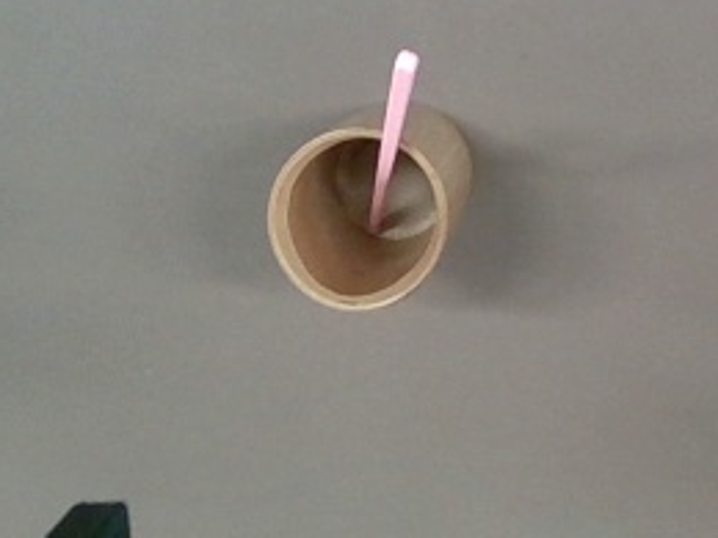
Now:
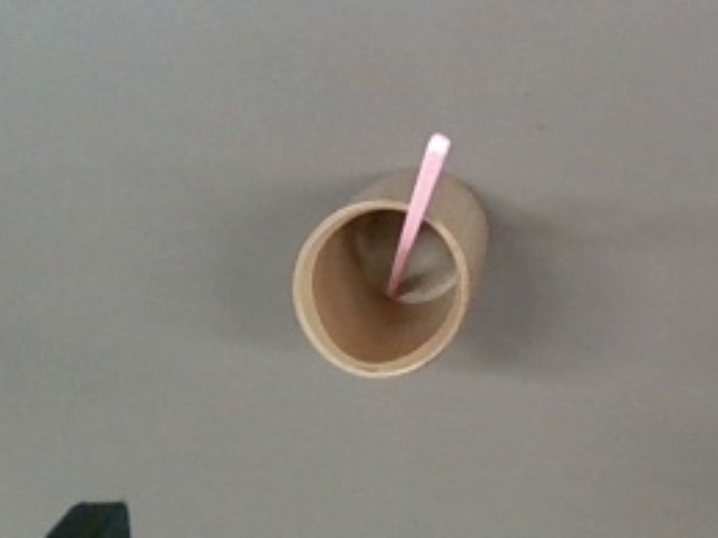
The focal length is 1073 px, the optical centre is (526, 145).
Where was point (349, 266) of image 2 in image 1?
[330, 202]
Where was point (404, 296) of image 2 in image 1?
[387, 233]
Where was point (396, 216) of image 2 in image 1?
[373, 145]
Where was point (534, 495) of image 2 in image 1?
[525, 431]
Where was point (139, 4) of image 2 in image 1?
out of view
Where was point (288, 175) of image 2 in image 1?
[266, 112]
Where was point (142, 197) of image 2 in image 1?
[118, 138]
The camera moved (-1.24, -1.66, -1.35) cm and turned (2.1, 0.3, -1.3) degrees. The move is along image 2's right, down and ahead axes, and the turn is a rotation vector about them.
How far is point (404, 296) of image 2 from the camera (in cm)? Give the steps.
Same point in image 1: (387, 233)
Lens distortion: small
Without the rotation = (387, 233) rotated by (-2.1, -0.3, 1.3) degrees = (378, 270)
Disparity in x = 378 - 404 = -26 px
Pixels from centre = 378 - 526 = -148 px
Depth = (focal length * move right - pixels from centre * move ahead) / disparity = (1073 * (-1.24) - (-148) * (-1.35)) / (-26) = (-1330.52 - 199.8) / (-26) = -1530.32 / (-26) = 58.9 cm
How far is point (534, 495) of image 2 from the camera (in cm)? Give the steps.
Same point in image 1: (525, 431)
Lens distortion: small
Without the rotation = (525, 431) rotated by (-2.1, -0.3, 1.3) degrees = (512, 473)
Disparity in x = 512 - 534 = -22 px
Pixels from centre = 512 - 526 = -14 px
Depth = (focal length * move right - pixels from centre * move ahead) / disparity = (1073 * (-1.24) - (-14) * (-1.35)) / (-22) = (-1330.52 - 18.9) / (-22) = -1349.42 / (-22) = 61.3 cm
